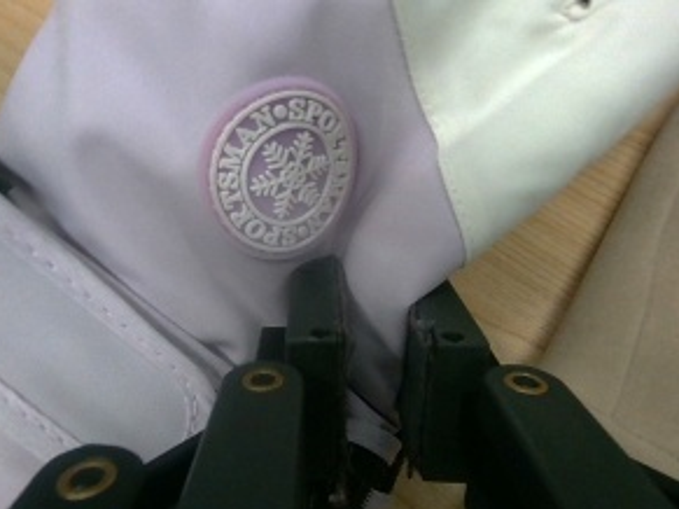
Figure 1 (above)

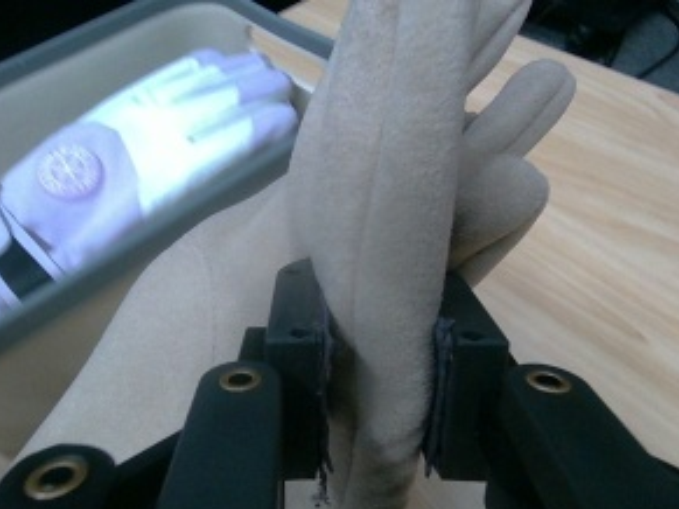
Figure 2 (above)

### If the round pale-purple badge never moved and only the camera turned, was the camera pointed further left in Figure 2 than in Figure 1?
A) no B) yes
A)

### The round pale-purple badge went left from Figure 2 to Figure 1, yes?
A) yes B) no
B)

